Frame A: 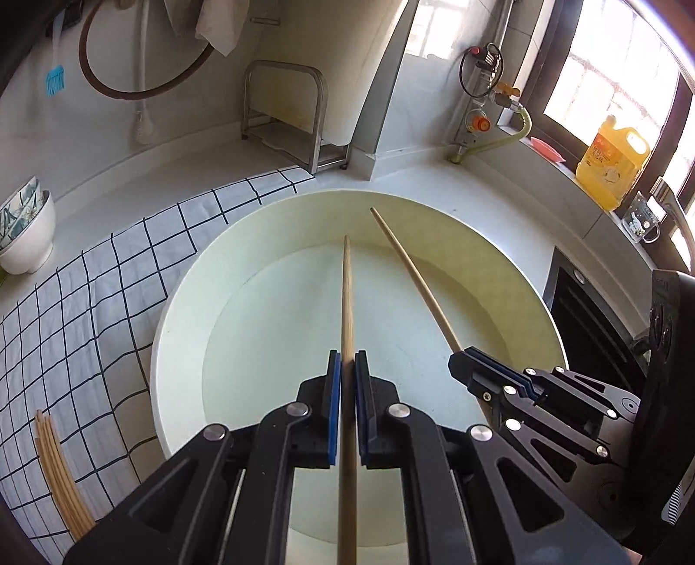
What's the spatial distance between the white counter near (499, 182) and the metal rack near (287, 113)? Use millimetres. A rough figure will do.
Going straight from the white counter near (499, 182) to the metal rack near (287, 113) covers 487 mm.
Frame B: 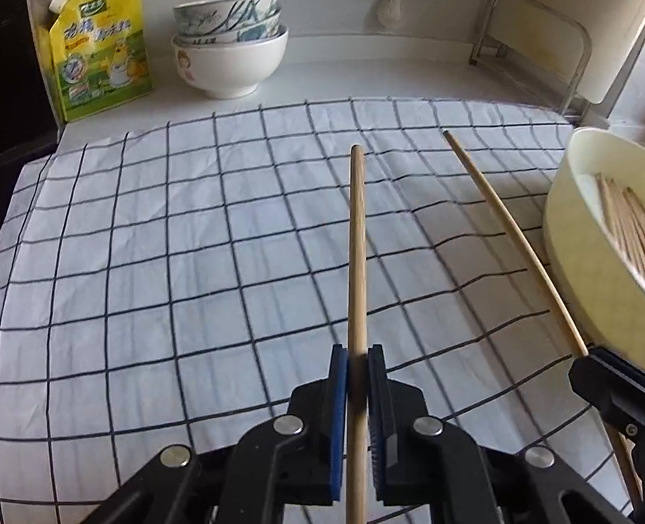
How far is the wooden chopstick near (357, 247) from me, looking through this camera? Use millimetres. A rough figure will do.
The distance between the camera and the wooden chopstick near (357, 247) comes out to 154 mm.
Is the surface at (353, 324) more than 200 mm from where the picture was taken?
no
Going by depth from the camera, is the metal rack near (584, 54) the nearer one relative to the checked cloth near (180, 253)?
no
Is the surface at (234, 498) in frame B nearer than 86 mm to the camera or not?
yes
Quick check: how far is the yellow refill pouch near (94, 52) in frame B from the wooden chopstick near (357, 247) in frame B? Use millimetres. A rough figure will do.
The yellow refill pouch near (94, 52) in frame B and the wooden chopstick near (357, 247) in frame B sit about 431 mm from each other.
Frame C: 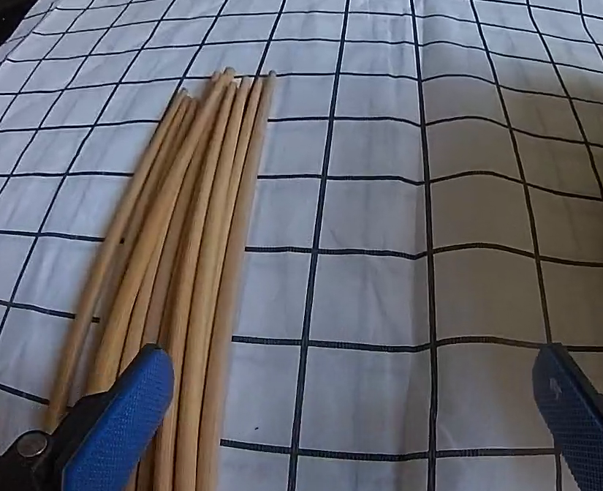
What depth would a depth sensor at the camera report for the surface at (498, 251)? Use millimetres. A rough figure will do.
In this image, the depth of the surface at (498, 251) is roughly 168 mm.
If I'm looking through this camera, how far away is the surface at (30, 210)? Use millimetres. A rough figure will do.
In camera coordinates, the surface at (30, 210) has a depth of 213 mm.
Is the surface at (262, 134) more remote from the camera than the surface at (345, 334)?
yes
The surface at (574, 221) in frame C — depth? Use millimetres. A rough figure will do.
The surface at (574, 221) in frame C lies at roughly 177 mm from the camera.
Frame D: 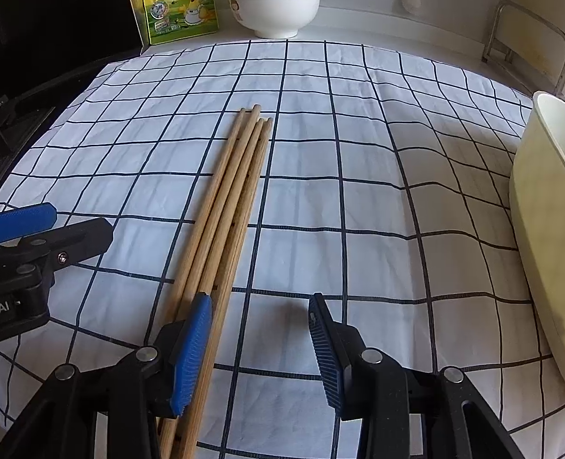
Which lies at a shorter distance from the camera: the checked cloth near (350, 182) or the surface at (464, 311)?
Between the checked cloth near (350, 182) and the surface at (464, 311), the lens is nearest to the surface at (464, 311).
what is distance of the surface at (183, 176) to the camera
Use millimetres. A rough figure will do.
The depth of the surface at (183, 176) is 182 mm.
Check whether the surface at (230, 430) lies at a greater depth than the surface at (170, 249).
no
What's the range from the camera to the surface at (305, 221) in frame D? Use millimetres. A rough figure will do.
The distance from the camera to the surface at (305, 221) in frame D is 160 mm.
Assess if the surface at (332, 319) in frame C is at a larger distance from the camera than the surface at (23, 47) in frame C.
no
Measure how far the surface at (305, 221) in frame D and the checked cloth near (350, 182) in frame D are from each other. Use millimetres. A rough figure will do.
The vector from the surface at (305, 221) in frame D to the checked cloth near (350, 182) in frame D has a length of 44 mm.
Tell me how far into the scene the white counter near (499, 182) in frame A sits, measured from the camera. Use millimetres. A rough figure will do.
The white counter near (499, 182) in frame A lies at roughly 514 mm from the camera.
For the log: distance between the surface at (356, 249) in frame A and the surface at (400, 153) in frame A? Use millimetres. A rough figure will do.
Going straight from the surface at (356, 249) in frame A to the surface at (400, 153) in frame A covers 271 mm.
